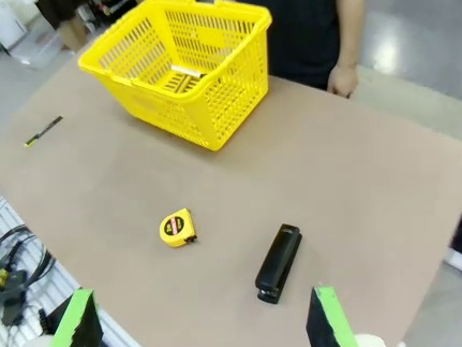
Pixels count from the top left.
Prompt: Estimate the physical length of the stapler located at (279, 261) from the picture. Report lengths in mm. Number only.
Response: 121

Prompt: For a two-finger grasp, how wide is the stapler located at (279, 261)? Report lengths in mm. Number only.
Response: 42

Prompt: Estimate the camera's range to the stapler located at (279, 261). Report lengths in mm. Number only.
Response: 553

